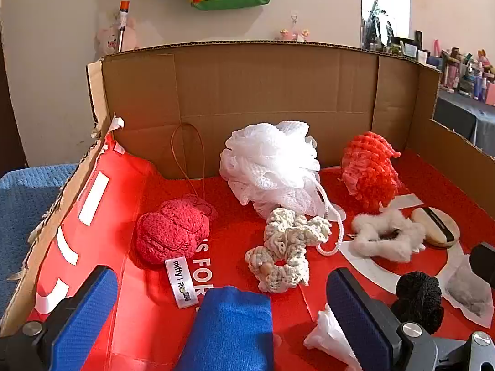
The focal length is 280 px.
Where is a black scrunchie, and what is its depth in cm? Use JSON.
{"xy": [418, 303], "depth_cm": 11.9}
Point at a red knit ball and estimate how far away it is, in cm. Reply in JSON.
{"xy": [170, 232], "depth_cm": 18.1}
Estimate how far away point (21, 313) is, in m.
0.090
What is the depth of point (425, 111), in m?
0.257
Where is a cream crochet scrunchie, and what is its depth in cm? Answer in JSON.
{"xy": [286, 248], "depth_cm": 17.2}
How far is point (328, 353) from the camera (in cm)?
11.9
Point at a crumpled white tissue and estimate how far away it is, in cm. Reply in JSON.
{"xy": [331, 339], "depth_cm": 11.7}
